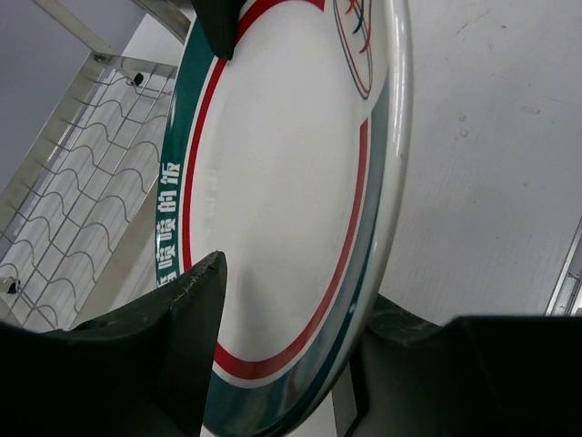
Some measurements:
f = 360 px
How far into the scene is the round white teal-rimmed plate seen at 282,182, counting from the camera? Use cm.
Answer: 14.9
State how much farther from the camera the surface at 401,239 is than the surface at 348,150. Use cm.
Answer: 19.5
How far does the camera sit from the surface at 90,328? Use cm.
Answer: 7.3
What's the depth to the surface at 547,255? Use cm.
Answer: 25.9
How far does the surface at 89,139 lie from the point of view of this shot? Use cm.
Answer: 50.0
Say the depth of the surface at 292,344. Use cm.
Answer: 12.0
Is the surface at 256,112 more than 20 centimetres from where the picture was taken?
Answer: No
